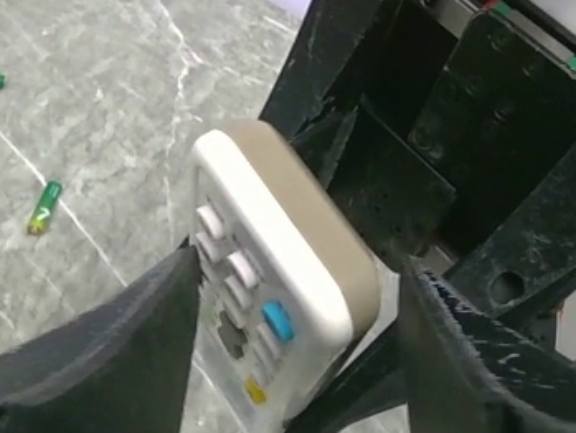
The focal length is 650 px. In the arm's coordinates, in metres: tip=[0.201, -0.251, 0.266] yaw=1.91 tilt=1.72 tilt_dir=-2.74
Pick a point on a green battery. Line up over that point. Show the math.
Green battery: at (43, 209)
Spot straight below the gripper: below the image
Gap right in the image ≈ -0.103 m
Gap up in the image ≈ 0.213 m
Image right, in the arm's axes = (cos(yaw), sin(yaw)) = (cos(1.91), sin(1.91)) = (-0.333, 0.943)
Image up, in the arm's axes = (-sin(yaw), cos(yaw)) = (-0.943, -0.333)
Move = gap right × image right + gap up × image up = -0.103 × (-0.333, 0.943) + 0.213 × (-0.943, -0.333) = (-0.167, -0.168) m
Goal = tip + move = (0.201, -0.251) + (-0.167, -0.168) = (0.034, -0.419) m
Length of the move = √((-0.167)² + (-0.168)²) = 0.237 m
Lined up before the move (within 0.02 m)? 0.237 ≥ 0.02, so no
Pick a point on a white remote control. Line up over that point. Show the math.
White remote control: at (289, 286)
Spot straight below the gripper: below the image
Gap right in the image ≈ -0.009 m
Gap up in the image ≈ -0.026 m (measured parallel to the ground, though from here the point appears above the landing spot)
Image right, in the arm's axes = (cos(yaw), sin(yaw)) = (cos(1.91), sin(1.91)) = (-0.333, 0.943)
Image up, in the arm's axes = (-sin(yaw), cos(yaw)) = (-0.943, -0.333)
Move = gap right × image right + gap up × image up = -0.009 × (-0.333, 0.943) + (-0.026) × (-0.943, -0.333) = (0.028, 0.000) m
Goal = tip + move = (0.201, -0.251) + (0.028, 0.000) = (0.229, -0.251) m
Length of the move = √(0.028² + 0.000²) = 0.028 m
Lined up before the move (within 0.02 m)? 0.028 ≥ 0.02, so no
